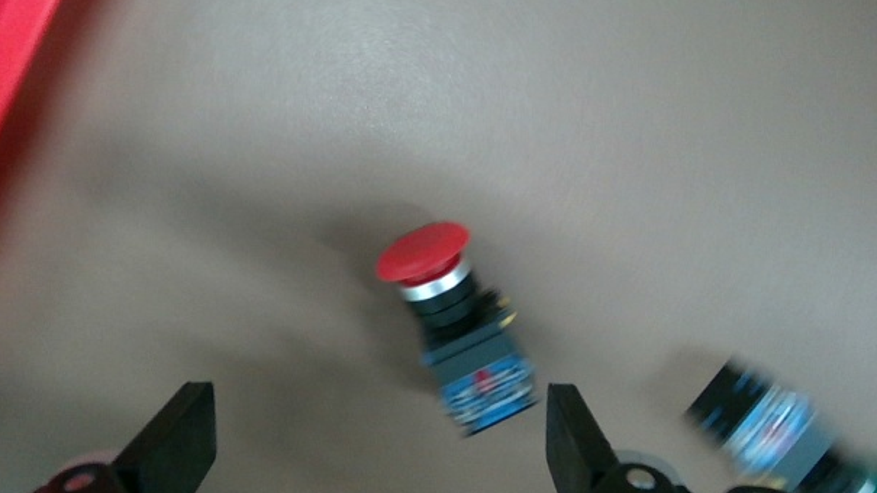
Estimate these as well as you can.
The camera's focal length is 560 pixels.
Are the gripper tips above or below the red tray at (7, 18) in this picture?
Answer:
below
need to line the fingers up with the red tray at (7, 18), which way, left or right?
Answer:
left
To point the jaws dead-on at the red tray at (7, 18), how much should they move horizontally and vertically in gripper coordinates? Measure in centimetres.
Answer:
left 12.8 centimetres, up 11.5 centimetres
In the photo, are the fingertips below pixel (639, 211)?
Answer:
yes
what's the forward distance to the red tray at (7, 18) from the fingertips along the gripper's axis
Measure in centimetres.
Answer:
3.4 centimetres
